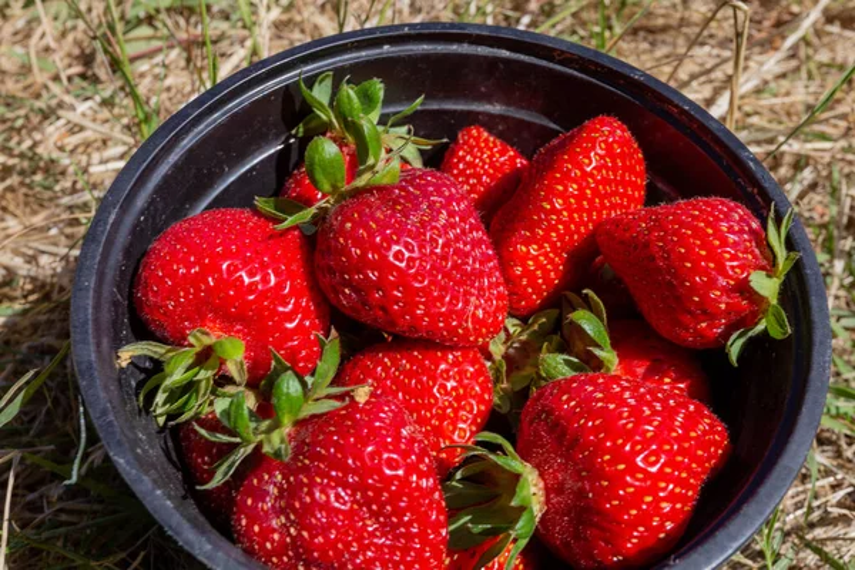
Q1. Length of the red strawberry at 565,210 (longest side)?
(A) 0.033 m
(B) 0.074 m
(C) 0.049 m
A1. (C)

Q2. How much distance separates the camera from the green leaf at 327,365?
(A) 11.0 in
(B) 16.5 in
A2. (A)

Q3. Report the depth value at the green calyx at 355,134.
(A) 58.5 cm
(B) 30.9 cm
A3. (B)

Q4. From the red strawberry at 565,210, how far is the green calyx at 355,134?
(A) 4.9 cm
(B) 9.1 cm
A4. (A)

